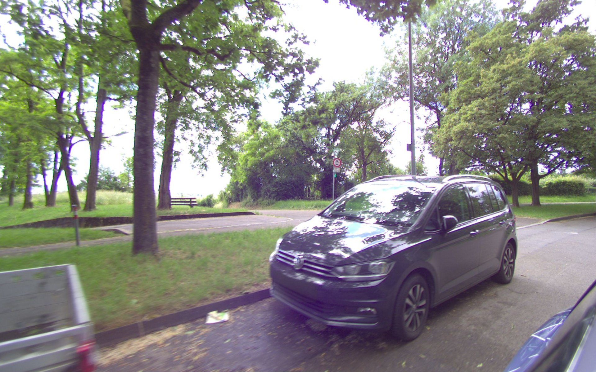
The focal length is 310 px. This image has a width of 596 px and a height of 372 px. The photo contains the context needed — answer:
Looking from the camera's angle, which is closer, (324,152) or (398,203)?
(398,203)

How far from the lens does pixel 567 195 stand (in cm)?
3644

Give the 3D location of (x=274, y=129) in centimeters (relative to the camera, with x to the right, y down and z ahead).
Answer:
(-191, -496, 3015)

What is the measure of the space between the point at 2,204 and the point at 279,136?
26.9m

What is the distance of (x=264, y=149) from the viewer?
30.6m

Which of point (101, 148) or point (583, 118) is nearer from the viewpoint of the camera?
point (583, 118)

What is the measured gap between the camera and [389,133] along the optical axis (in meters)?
34.2

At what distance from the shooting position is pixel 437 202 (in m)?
3.59

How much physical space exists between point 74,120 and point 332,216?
23.7m

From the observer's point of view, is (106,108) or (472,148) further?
(106,108)

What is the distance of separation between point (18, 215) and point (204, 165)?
1525 centimetres

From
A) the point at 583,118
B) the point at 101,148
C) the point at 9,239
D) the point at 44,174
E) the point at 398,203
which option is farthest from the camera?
the point at 44,174

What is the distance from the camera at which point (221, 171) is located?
17.8 metres

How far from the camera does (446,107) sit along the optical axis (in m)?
18.9

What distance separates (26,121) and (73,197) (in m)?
5.12

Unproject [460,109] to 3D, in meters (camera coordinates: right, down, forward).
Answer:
(9.28, -3.90, 17.19)

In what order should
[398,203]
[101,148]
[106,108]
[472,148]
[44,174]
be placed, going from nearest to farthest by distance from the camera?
1. [398,203]
2. [472,148]
3. [106,108]
4. [101,148]
5. [44,174]

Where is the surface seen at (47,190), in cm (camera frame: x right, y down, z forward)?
(-1973, 59, 2464)

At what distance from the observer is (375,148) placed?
33137mm

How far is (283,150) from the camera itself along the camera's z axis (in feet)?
99.0

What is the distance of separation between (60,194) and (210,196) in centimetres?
3532

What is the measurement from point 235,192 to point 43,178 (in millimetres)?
19497

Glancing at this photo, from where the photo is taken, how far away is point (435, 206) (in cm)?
349
